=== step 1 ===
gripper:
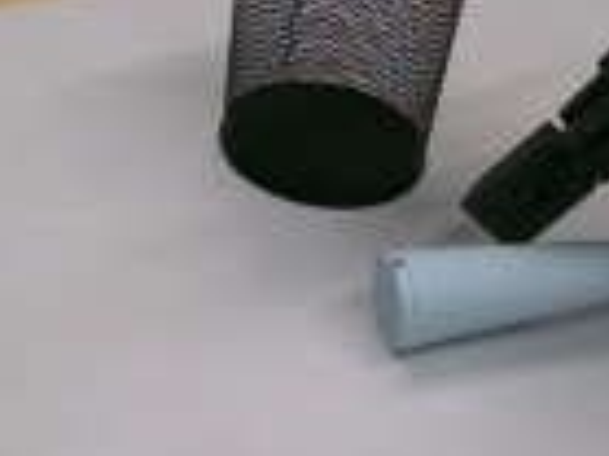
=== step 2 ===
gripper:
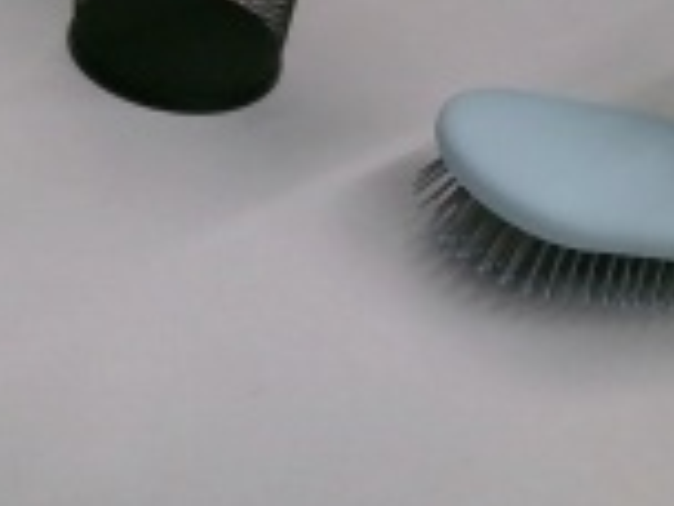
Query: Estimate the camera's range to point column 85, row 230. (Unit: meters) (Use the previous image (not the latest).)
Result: 0.327
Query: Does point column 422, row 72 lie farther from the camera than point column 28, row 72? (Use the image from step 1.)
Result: no
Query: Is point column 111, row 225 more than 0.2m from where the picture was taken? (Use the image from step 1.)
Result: yes
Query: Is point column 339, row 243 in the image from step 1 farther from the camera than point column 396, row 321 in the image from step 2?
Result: yes
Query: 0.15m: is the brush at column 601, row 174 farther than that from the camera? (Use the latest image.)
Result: yes
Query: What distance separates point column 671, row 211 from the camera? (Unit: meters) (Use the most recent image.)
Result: 0.297
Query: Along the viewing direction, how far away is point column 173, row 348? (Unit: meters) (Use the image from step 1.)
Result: 0.288
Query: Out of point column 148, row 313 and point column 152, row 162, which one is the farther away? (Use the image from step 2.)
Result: point column 152, row 162
